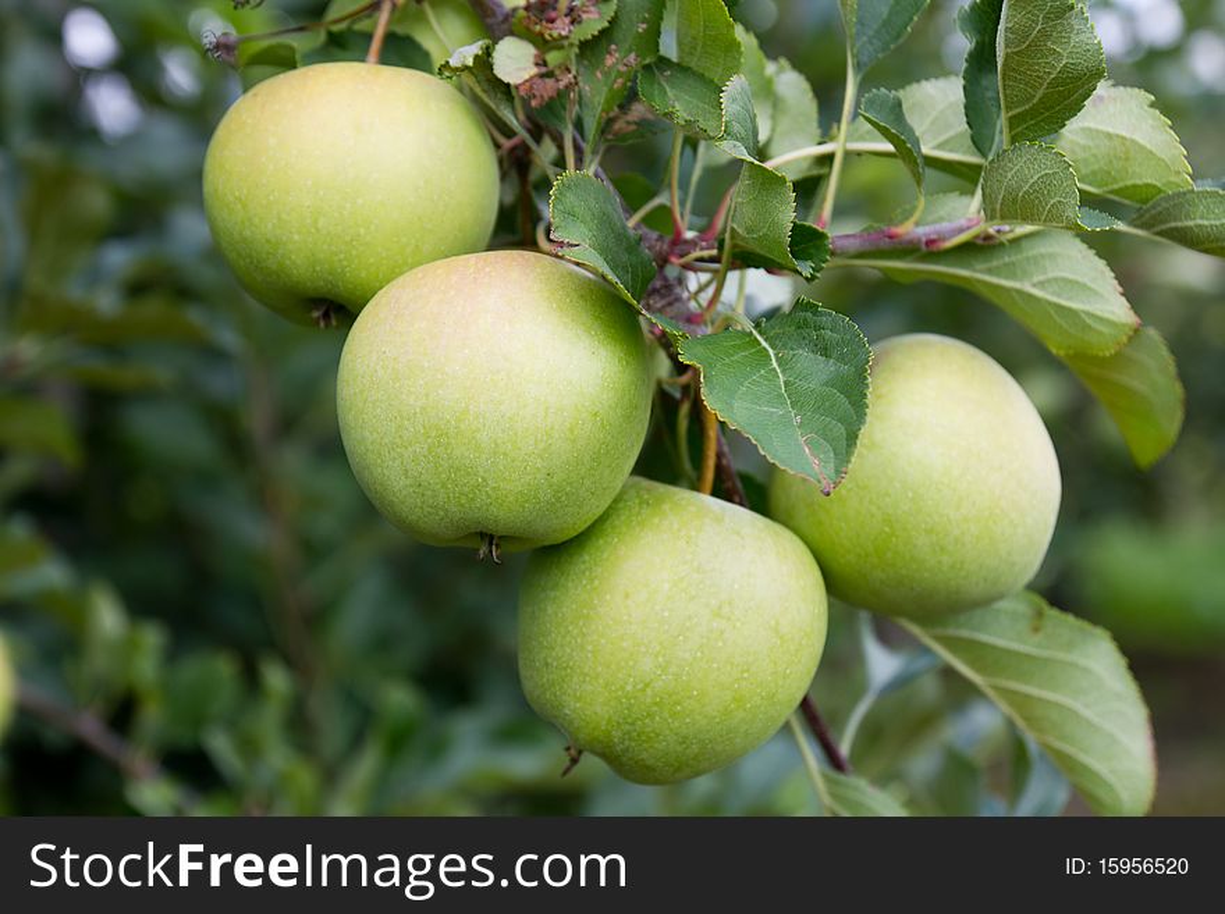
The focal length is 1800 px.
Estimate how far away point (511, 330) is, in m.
0.39
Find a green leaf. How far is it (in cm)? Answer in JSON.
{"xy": [1032, 287], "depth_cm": 44.1}
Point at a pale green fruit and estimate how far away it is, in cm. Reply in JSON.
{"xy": [493, 398], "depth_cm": 39.1}
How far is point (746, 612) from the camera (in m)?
0.42
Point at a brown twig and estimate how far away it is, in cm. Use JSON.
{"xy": [88, 732], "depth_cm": 71.4}
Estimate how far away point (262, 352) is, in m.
0.79
